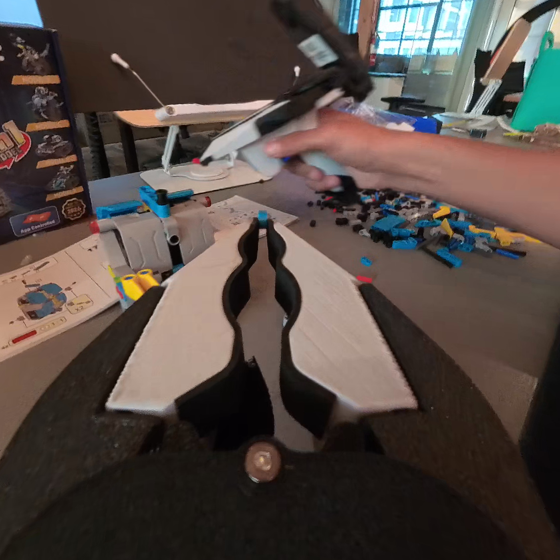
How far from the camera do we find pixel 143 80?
16.18 inches

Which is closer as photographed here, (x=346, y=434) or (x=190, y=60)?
(x=346, y=434)

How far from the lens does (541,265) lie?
38.7cm

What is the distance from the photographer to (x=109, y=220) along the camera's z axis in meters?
0.187

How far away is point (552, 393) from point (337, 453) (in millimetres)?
243

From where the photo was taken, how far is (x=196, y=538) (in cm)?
4.6

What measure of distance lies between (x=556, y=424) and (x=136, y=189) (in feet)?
1.926

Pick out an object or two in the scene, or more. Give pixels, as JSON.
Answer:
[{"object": "grey table", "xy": [424, 318]}, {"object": "white stand", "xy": [200, 170]}]

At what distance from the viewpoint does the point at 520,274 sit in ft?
1.217

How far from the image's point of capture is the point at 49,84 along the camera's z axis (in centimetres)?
33.0

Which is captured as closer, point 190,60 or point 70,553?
point 70,553

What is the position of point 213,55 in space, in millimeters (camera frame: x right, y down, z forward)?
(-102, -344, 456)

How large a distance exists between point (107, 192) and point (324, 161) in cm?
38.8

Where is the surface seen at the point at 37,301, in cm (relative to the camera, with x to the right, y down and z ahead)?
(-22.2, 1.7, 28.8)

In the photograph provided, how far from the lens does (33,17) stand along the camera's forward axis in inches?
103.91

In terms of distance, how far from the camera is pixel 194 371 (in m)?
0.071

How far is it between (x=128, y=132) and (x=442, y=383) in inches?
86.90

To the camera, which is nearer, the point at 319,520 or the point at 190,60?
the point at 319,520
